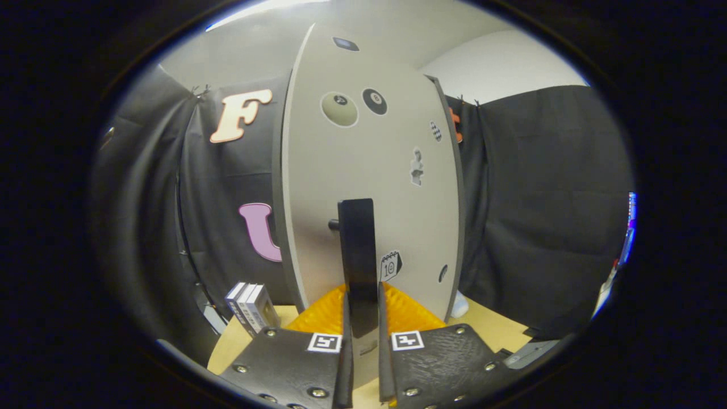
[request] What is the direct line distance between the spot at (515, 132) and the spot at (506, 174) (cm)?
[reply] My estimate is 30.1 cm.
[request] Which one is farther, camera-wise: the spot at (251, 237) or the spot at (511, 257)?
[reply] I think the spot at (511, 257).
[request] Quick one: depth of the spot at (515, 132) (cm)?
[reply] Looks like 69.8 cm.
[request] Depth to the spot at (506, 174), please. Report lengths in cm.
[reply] Around 81.8 cm.
